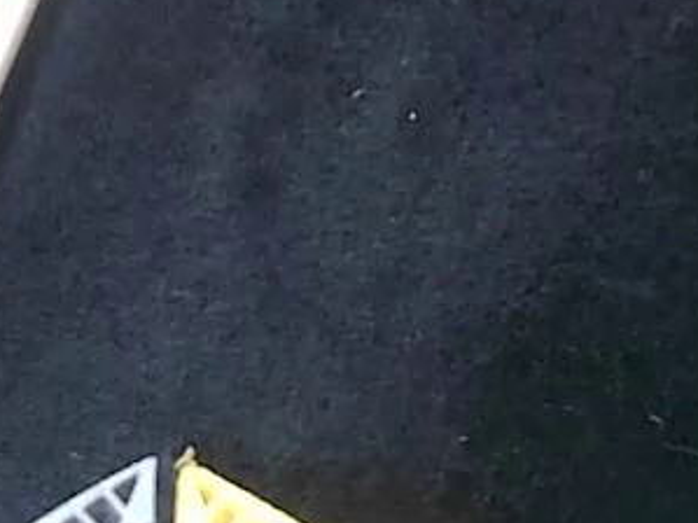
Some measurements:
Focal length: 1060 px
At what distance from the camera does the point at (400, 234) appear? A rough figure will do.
149 mm.
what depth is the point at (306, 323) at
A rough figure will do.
147 mm.
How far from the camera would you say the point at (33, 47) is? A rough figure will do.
155 mm.
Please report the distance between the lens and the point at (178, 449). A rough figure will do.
148 mm.
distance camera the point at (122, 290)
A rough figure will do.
151 mm.
